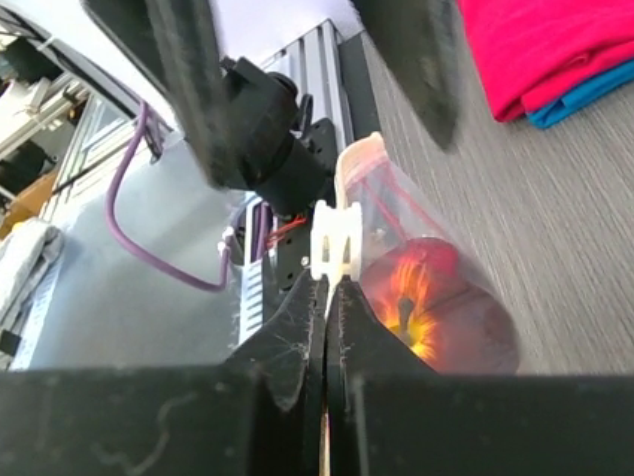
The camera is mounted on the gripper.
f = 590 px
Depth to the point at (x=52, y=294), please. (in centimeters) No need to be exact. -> approx. 79 cm
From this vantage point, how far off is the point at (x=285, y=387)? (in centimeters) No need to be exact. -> approx. 7 cm
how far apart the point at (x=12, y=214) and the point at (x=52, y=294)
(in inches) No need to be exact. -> approx. 25 in
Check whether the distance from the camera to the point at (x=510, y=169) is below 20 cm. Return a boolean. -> false
